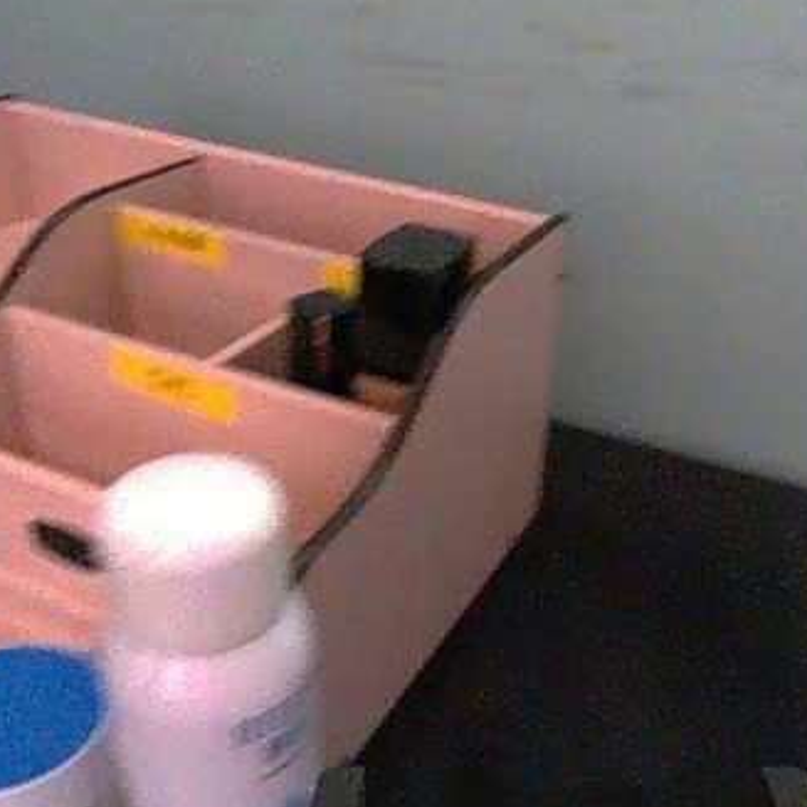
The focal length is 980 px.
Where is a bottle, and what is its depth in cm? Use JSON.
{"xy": [208, 657], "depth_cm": 18.9}
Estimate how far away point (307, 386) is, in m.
0.33
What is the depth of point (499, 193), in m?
0.47
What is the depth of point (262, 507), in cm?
18.7
